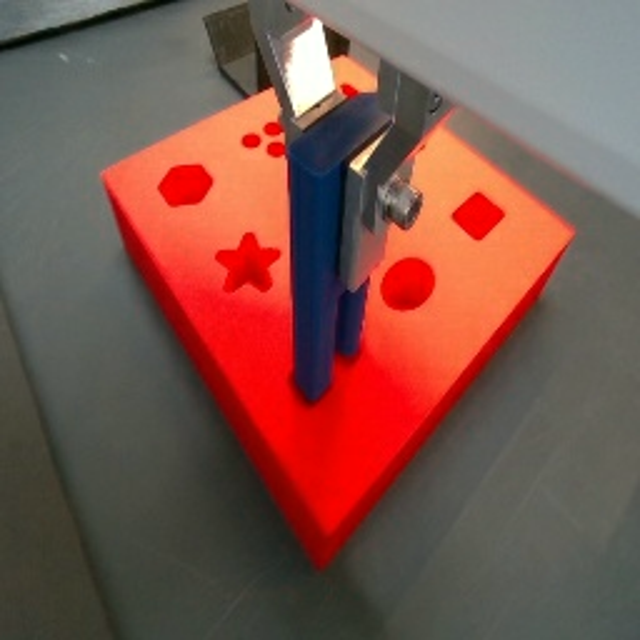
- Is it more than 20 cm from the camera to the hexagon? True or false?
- True.
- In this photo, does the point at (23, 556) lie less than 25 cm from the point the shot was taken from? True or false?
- True.
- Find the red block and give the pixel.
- (301, 413)
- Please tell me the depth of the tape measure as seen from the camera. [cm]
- Not in this picture.
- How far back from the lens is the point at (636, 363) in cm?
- Roughly 27.5 cm.
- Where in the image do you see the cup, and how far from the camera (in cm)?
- Not visible.
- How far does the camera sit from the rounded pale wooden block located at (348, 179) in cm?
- No rounded pale wooden block in view.
